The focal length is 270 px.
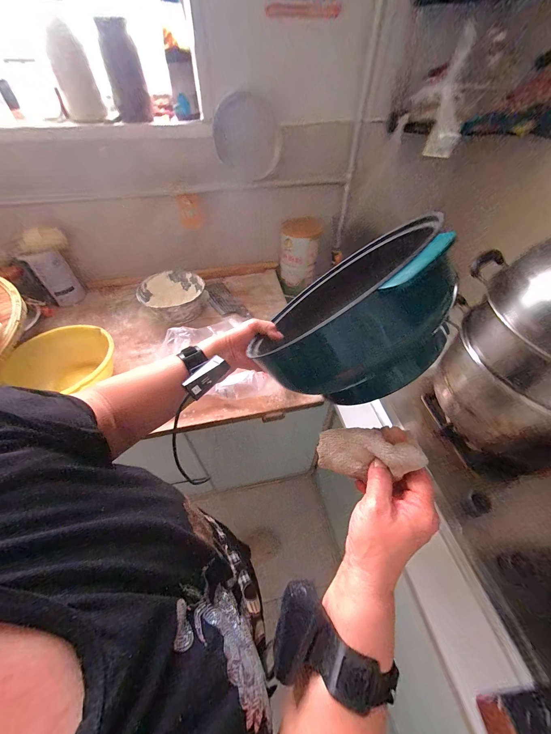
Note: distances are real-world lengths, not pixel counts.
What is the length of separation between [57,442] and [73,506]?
58mm

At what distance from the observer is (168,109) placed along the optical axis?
0.69 m

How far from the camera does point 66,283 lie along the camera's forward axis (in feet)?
2.74

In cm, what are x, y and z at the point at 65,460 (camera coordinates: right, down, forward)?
(-16.4, 7.3, 20.9)

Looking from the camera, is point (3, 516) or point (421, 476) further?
point (421, 476)

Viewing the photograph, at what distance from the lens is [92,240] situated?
793 mm

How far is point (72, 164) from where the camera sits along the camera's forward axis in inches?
27.60

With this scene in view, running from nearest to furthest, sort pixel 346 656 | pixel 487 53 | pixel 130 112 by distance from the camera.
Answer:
pixel 346 656 < pixel 487 53 < pixel 130 112

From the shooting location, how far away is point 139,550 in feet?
0.67

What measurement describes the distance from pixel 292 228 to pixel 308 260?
0.405 ft

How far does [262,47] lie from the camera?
0.62 metres

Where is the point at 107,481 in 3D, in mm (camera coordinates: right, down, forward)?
(-147, 101, 235)

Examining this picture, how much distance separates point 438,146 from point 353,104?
240 mm

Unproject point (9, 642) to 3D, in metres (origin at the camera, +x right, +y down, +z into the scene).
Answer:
(-0.127, 0.132, 0.129)

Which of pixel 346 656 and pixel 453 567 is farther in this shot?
pixel 453 567

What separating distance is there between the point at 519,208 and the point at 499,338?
1.656 ft

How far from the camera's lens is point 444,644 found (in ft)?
1.90

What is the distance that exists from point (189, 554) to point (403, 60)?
1.02 m

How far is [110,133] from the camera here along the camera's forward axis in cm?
64.5

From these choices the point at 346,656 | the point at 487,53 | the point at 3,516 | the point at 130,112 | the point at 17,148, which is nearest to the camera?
the point at 3,516

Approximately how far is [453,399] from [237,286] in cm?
68.6

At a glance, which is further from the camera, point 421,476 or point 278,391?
point 278,391

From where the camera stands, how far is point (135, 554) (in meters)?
0.20
